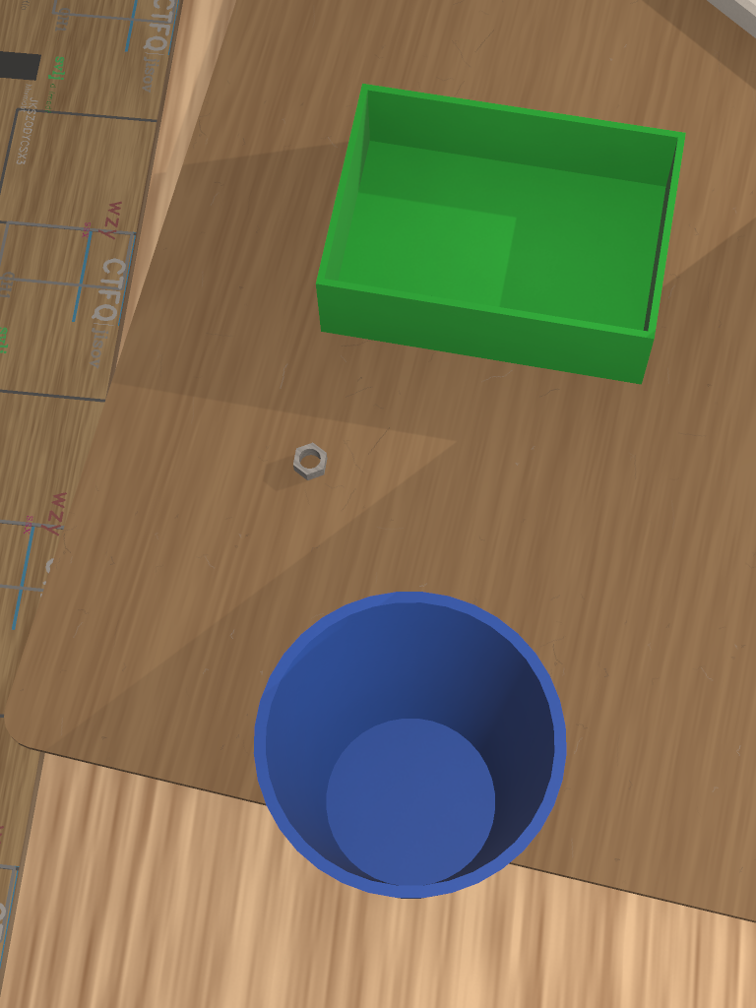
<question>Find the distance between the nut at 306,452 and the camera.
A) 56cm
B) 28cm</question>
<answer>A)</answer>
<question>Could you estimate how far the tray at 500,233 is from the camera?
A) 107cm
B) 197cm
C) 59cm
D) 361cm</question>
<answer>C)</answer>
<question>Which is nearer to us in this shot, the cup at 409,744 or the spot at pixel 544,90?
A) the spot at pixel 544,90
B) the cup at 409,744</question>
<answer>B)</answer>
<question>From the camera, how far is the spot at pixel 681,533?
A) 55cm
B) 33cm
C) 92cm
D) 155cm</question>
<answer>A)</answer>
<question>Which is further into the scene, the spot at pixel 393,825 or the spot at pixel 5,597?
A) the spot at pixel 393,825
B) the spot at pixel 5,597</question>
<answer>B)</answer>
